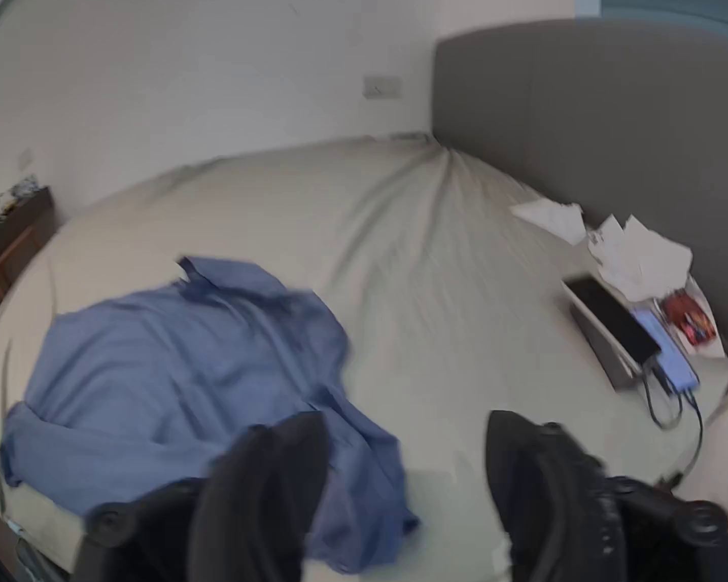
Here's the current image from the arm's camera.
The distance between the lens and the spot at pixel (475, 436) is 9.1 in.
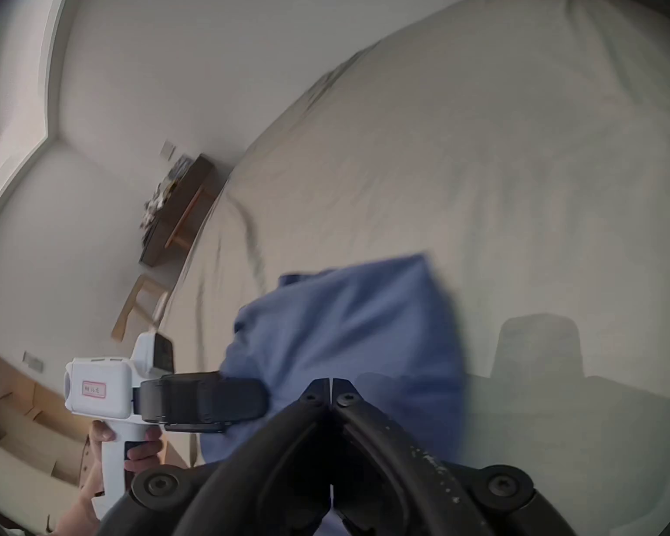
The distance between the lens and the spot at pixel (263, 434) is 2.5 in.
